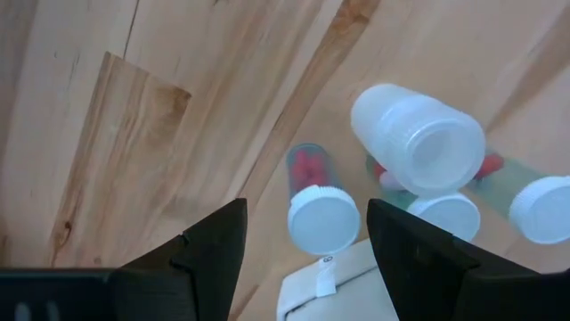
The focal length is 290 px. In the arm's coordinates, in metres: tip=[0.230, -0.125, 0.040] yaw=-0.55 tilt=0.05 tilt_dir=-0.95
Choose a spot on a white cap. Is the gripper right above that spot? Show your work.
White cap: pixel (322, 218)
Spot straight below the gripper: (313, 211)
Error right in the picture ~ 0.004 m
Error up in the picture ~ -0.003 m
Picture right, in the arm's axes = (cos(yaw), sin(yaw)) = (cos(-0.55), sin(-0.55)) = (0.853, -0.523)
Picture up, in the arm's axes = (-sin(yaw), cos(yaw)) = (0.523, 0.853)
Move = error right * picture right + error up * picture up = 0.004 * (0.853, -0.523) + (-0.003) * (0.523, 0.853) = (0.002, -0.005) m
Target = tip + move = (0.230, -0.125) + (0.002, -0.005) = (0.232, -0.130) m
Distance to move = sqrt(0.002**2 + (-0.005)**2) = 0.005 m
Lined up (within 0.02 m)? 0.005 < 0.02, so yes
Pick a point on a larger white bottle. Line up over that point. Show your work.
Larger white bottle: pixel (419, 138)
Spot straight below the gripper: (313, 211)
Error right in the picture ~ 0.038 m
Error up in the picture ~ 0.028 m
Picture right, in the arm's axes = (cos(yaw), sin(yaw)) = (cos(-0.55), sin(-0.55)) = (0.853, -0.523)
Picture up, in the arm's axes = (-sin(yaw), cos(yaw)) = (0.523, 0.853)
Move = error right * picture right + error up * picture up = 0.038 * (0.853, -0.523) + 0.028 * (0.523, 0.853) = (0.047, 0.004) m
Target = tip + move = (0.230, -0.125) + (0.047, 0.004) = (0.277, -0.121) m
Distance to move = sqrt(0.047**2 + 0.004**2) = 0.047 m
Lined up already (within 0.02 m)? 0.047 >= 0.02, so no
